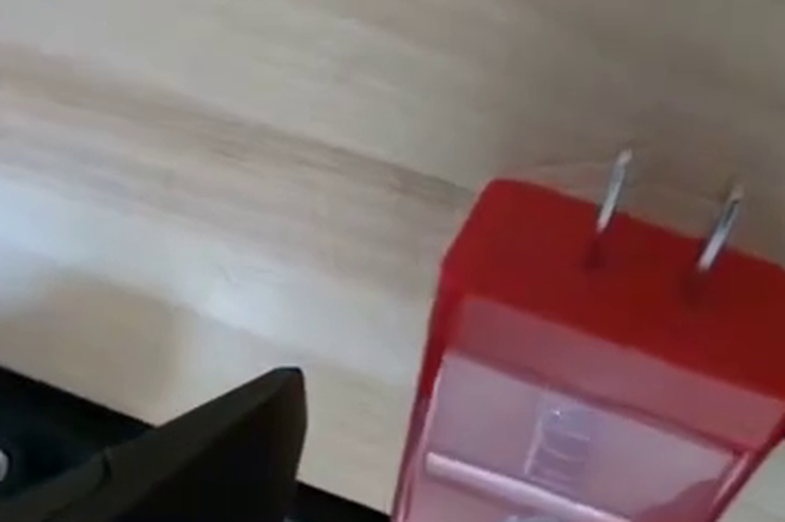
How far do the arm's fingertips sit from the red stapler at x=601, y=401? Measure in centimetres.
2.5 centimetres
